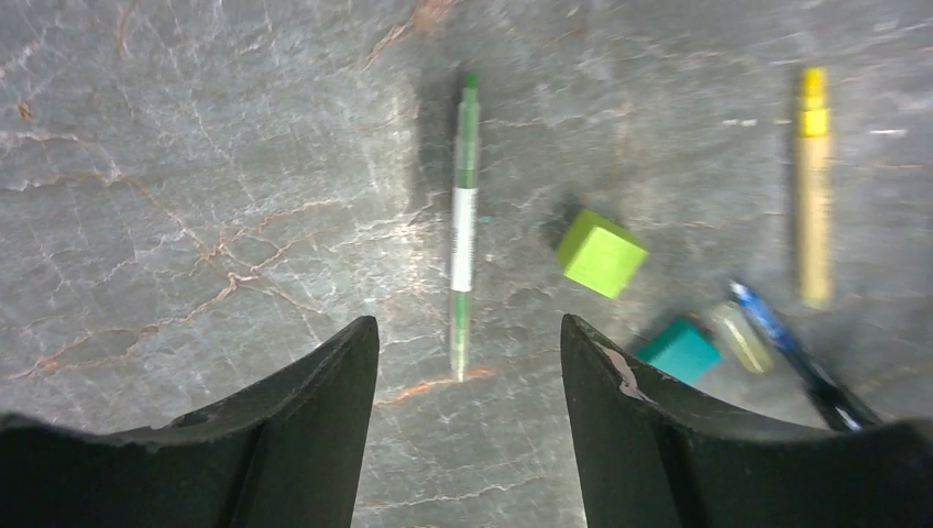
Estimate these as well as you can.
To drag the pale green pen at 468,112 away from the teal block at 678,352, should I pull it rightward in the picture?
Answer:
no
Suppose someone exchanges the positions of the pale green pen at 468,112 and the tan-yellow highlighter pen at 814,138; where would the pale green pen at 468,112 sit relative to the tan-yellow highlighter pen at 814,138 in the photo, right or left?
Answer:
right
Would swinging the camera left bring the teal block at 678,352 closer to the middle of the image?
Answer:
no
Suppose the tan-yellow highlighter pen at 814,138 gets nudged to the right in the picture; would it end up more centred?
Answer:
no
